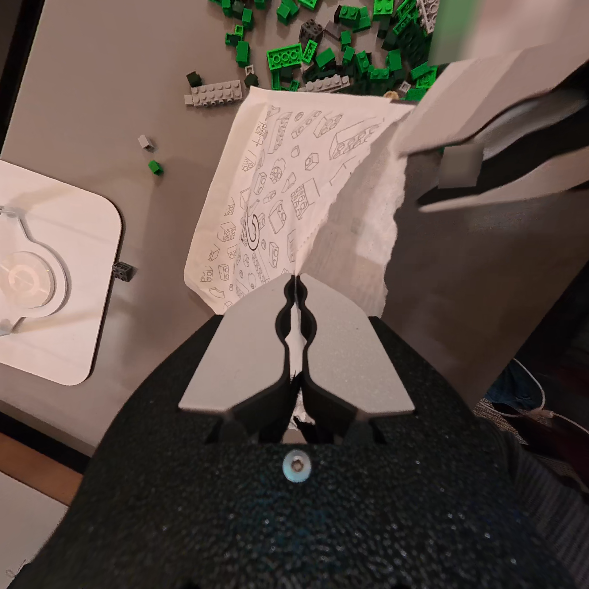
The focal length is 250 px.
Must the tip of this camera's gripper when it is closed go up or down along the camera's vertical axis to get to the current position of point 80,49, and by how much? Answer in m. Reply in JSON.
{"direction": "up", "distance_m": 0.228}

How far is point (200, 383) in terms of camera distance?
70mm

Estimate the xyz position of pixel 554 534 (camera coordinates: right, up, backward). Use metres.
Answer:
(0.183, -0.169, -0.174)

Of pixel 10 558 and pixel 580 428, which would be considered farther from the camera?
pixel 10 558

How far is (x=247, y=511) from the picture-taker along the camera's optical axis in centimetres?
4.3

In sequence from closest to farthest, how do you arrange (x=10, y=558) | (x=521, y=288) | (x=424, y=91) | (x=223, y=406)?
(x=223, y=406)
(x=424, y=91)
(x=521, y=288)
(x=10, y=558)

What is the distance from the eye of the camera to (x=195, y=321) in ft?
0.913

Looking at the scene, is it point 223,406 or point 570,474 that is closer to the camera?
point 223,406

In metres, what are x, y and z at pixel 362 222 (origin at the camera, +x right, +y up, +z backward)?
(0.036, 0.038, -0.131)

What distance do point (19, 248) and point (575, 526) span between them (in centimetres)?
54.9

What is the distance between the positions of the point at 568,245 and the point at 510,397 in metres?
0.193

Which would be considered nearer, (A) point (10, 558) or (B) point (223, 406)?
(B) point (223, 406)

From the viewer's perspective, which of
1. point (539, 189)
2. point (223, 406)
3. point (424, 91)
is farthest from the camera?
point (424, 91)

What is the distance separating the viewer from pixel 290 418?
0.258m

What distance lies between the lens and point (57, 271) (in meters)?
0.269

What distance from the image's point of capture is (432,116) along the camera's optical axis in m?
0.085

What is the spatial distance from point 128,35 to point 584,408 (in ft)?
1.806

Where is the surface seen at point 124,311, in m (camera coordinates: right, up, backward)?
(-0.193, -0.019, -0.281)

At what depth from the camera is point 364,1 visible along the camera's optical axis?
220 mm

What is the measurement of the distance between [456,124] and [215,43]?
266mm

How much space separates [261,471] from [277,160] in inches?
6.70

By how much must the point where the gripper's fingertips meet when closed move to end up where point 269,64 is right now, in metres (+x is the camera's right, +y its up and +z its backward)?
(-0.023, 0.201, -0.082)

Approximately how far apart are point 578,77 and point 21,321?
18.64 inches

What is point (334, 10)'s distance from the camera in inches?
8.77

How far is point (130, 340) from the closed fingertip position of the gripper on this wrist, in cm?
24.6

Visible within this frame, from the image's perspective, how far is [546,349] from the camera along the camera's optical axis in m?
0.262

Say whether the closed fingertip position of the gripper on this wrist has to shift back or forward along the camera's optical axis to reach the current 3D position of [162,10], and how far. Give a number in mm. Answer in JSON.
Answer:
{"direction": "forward", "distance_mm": 86}
